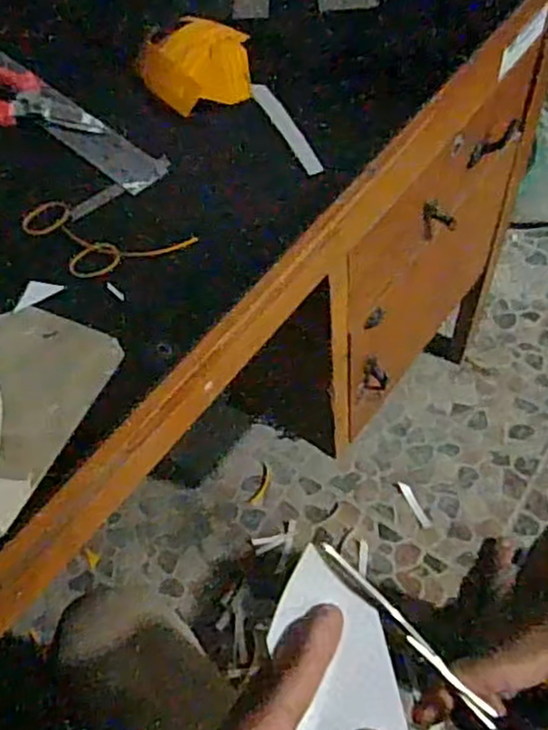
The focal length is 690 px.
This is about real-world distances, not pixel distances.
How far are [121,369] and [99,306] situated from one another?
0.06 metres

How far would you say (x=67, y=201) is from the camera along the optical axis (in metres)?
0.52

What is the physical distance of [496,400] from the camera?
1227 mm

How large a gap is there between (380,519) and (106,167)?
79.3 centimetres

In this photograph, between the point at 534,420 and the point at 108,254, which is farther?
the point at 534,420

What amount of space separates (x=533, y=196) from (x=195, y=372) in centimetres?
110.1

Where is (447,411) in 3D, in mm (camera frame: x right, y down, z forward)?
(309, 82, 1230)

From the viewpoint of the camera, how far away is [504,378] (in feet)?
4.10

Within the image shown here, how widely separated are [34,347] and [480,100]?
0.47 meters

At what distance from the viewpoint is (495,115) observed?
690 mm

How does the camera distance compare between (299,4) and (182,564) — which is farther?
(182,564)

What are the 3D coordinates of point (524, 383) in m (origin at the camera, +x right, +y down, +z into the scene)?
(0.451, 0.032, 1.245)

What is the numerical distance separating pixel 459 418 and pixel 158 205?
2.771 ft

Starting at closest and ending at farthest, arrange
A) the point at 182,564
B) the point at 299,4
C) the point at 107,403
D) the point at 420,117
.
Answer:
the point at 107,403, the point at 420,117, the point at 299,4, the point at 182,564

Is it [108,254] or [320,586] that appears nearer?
[320,586]

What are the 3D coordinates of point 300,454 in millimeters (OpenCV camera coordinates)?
(46, 156, 1209)

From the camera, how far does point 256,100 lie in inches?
22.70

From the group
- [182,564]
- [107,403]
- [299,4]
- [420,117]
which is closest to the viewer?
[107,403]

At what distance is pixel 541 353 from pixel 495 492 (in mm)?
291

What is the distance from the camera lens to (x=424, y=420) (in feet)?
4.02

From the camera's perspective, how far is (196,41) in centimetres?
56.6

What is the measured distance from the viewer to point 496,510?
1142mm

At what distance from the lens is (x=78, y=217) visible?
1.695 feet
